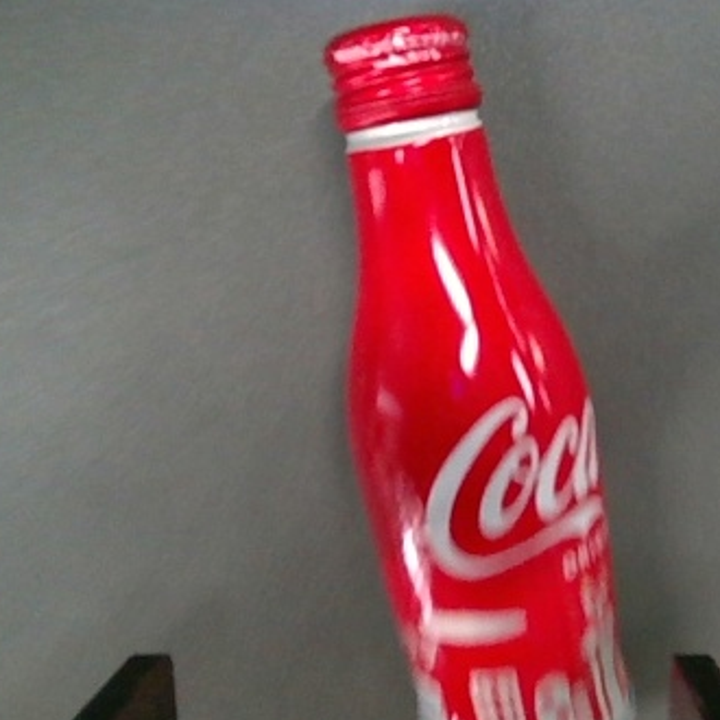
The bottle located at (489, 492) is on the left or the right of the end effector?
right
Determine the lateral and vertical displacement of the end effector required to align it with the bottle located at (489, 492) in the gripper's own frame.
right: 1.4 cm / up: 3.3 cm
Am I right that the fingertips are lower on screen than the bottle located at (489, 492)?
yes
